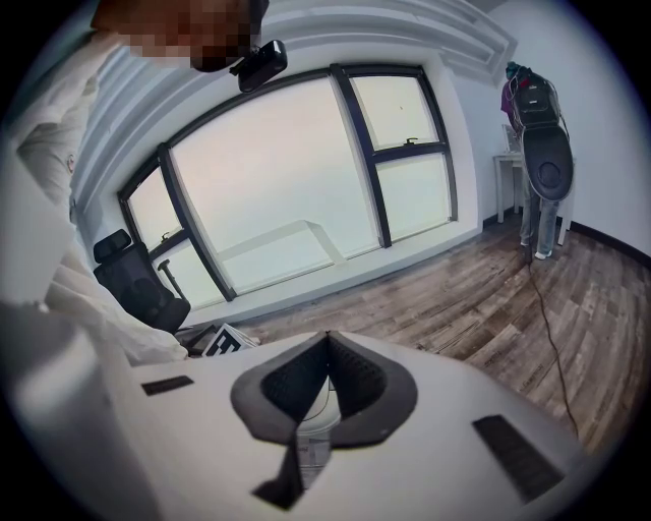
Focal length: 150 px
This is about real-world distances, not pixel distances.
**Question:** What distance is there between point [299, 314] and point [261, 222]? Tell me briefly.
**Answer:** Straight line: 2.8 ft.

**Question:** Tell me the distance from the viewpoint to point [410, 228]. Tell me briefly.
**Answer:** I'd say 4.7 ft.

**Question:** Which object lies further away from the lens, point [299, 314] or point [260, 226]? Tell me briefly.
**Answer:** Point [260, 226] is more distant.

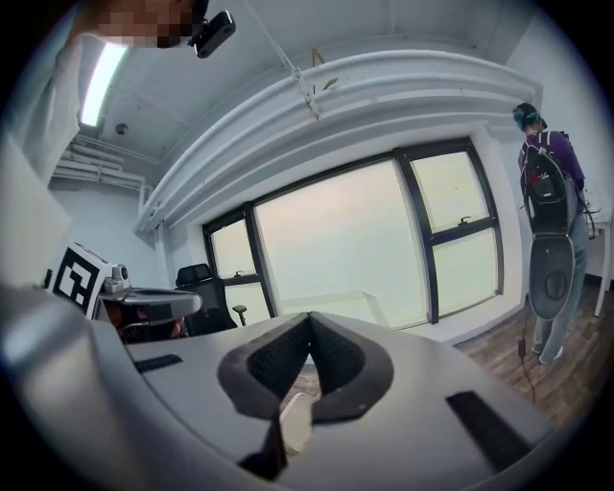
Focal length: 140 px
**Question:** What distance is there between point [187, 191] and point [427, 225]? Tell me briefly.
**Answer:** Straight line: 7.9 ft.

**Question:** Tell me the distance from the viewpoint to point [427, 225]. Tell me briefly.
**Answer:** I'd say 3.5 ft.

**Question:** Which object lies further away from the lens, point [351, 278] or point [368, 121]? Tell me briefly.
**Answer:** Point [351, 278] is more distant.

